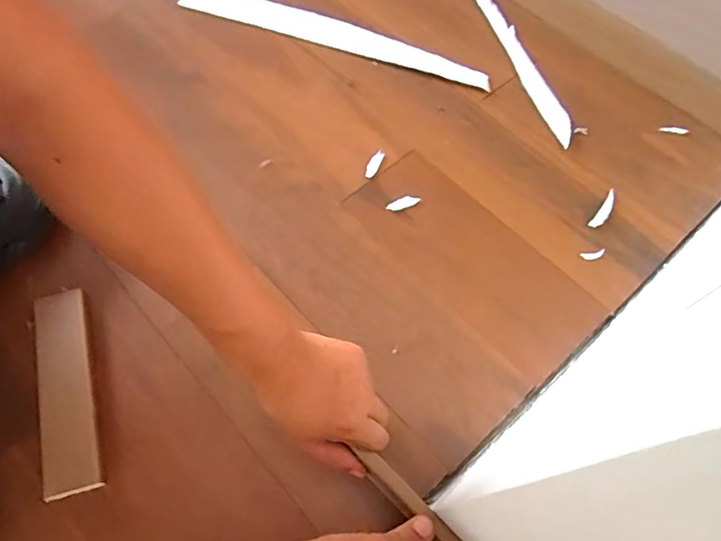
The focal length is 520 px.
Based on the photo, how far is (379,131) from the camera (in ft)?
2.126

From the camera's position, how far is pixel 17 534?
423mm

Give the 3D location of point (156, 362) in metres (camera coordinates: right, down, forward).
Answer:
(-0.206, 0.092, 0.506)

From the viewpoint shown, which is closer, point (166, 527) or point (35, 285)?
point (166, 527)

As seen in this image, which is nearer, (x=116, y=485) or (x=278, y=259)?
(x=116, y=485)

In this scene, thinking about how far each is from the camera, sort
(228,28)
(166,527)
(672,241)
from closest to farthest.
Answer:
(166,527), (672,241), (228,28)

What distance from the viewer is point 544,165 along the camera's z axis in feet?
2.086

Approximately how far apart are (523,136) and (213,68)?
0.411 meters

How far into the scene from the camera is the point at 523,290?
55.8 centimetres

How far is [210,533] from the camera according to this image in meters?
0.426

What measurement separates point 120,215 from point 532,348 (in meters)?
0.399

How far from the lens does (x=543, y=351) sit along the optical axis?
52.0 cm

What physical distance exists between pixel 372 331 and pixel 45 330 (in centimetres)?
32.3

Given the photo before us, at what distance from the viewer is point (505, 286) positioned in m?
0.560

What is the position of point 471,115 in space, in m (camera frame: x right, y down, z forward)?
(0.138, -0.193, 0.667)

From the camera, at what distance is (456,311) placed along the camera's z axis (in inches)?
21.41

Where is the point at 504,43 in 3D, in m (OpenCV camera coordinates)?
(0.196, -0.309, 0.734)

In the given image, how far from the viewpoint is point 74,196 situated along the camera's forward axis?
0.993ft

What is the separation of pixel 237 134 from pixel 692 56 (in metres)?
0.558

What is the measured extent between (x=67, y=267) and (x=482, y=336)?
44.3 cm

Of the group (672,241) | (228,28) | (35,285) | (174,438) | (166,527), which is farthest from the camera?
(228,28)

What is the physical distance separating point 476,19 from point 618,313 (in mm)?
459

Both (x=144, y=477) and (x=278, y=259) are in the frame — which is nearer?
(x=144, y=477)
